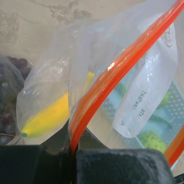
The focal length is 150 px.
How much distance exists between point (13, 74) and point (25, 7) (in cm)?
22.6

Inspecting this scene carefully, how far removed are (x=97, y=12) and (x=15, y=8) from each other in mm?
234

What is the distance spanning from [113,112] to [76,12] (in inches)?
11.90

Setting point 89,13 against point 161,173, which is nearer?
point 161,173

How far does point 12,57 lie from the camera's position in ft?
0.94

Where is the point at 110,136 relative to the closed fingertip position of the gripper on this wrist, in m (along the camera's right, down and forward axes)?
(0.064, 0.093, 0.251)

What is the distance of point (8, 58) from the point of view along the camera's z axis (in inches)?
11.22

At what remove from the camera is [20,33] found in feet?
1.13

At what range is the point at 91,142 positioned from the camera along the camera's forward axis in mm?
85

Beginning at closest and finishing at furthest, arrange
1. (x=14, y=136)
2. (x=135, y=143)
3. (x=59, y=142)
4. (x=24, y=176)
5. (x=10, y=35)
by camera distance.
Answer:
(x=24, y=176) → (x=59, y=142) → (x=14, y=136) → (x=10, y=35) → (x=135, y=143)

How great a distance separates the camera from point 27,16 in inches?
14.19

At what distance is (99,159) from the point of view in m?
0.03

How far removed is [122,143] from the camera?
0.40 meters

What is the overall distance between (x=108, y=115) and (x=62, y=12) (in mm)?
311

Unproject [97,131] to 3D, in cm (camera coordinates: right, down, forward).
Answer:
(1.5, 10.1, 38.6)

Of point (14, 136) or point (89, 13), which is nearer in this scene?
point (14, 136)

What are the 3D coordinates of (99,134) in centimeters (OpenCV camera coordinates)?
(1.9, 11.0, 38.6)

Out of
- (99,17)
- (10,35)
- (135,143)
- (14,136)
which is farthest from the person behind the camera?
(99,17)

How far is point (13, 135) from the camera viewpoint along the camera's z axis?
224 millimetres

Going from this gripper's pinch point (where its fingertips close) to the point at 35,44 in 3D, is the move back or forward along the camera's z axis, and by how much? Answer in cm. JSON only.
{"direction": "forward", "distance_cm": 20.9}

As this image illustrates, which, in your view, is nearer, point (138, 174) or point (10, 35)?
point (138, 174)

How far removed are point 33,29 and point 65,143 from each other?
359 mm

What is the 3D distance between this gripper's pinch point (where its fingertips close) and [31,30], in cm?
30.5

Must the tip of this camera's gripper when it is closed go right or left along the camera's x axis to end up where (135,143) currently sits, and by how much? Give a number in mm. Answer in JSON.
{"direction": "right", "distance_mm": 129}

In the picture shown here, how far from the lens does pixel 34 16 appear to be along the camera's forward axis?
1.208 feet

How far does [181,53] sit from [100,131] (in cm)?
51.2

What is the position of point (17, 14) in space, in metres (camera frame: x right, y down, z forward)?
(-0.181, -0.187, 0.350)
